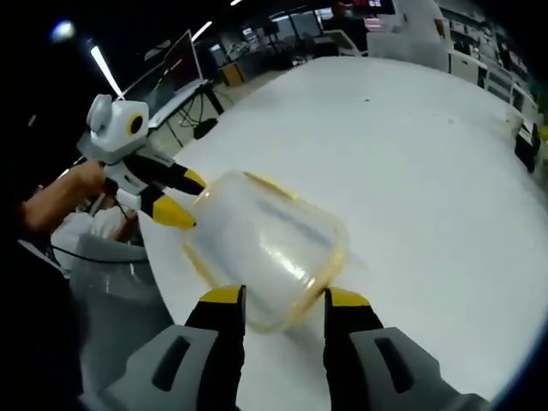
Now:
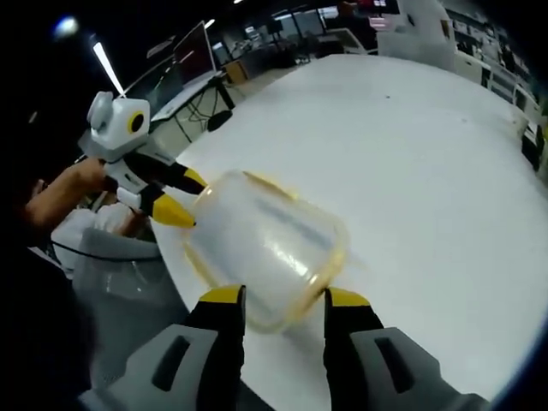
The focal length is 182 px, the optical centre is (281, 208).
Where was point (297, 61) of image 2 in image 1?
[294, 62]
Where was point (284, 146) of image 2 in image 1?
[259, 156]
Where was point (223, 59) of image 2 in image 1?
[221, 61]
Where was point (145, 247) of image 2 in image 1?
[138, 251]
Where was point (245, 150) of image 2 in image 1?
[224, 159]
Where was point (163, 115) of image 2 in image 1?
[153, 123]
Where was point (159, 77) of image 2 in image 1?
[157, 79]
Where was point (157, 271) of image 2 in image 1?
[144, 272]
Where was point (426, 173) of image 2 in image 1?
[399, 181]
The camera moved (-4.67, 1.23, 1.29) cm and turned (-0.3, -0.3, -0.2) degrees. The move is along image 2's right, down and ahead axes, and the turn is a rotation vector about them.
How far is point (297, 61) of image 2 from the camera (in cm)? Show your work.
Match in image 1: (294, 62)
Lens distortion: too large to triangulate
Depth ≈ 348.9 cm
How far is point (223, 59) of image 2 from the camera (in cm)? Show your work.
Match in image 1: (221, 61)
Lens distortion: too large to triangulate
Depth ≈ 381.6 cm
